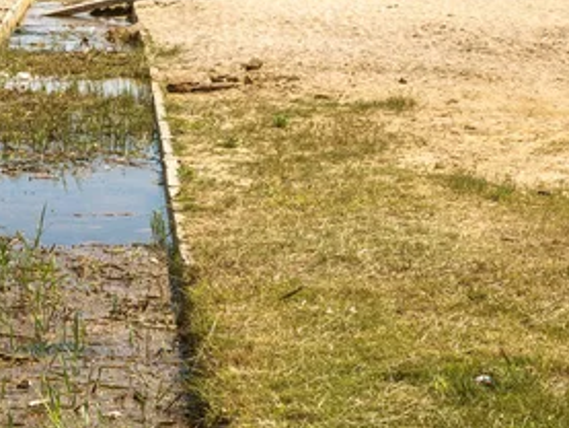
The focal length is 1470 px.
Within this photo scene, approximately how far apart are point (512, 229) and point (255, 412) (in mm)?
3226

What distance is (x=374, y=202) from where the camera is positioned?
29.1ft

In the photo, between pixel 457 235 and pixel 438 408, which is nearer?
pixel 438 408

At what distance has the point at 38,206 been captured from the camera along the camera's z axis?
9.12m

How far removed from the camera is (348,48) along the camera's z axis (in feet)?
55.5

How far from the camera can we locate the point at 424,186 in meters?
9.40

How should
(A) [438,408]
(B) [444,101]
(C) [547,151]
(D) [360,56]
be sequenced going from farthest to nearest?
1. (D) [360,56]
2. (B) [444,101]
3. (C) [547,151]
4. (A) [438,408]

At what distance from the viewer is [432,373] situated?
590cm

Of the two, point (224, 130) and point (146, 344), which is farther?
point (224, 130)

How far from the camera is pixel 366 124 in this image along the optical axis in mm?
11799

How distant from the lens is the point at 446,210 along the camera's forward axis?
28.6 ft

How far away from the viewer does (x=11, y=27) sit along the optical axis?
18938mm

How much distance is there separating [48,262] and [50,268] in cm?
22

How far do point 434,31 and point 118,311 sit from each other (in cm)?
1162

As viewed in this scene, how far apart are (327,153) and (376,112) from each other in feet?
7.19

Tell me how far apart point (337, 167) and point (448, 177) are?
0.79 metres

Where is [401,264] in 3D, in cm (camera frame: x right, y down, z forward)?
(59, 25, 752)

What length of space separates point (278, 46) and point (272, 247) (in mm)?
9607

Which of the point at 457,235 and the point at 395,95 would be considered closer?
the point at 457,235

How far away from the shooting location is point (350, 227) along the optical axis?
8.24 m

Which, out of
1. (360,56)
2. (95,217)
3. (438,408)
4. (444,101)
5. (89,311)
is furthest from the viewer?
(360,56)

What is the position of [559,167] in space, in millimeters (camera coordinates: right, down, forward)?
(1868, -318, 10209)

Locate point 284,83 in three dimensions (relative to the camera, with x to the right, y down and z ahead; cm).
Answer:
(0, -125, 1418)
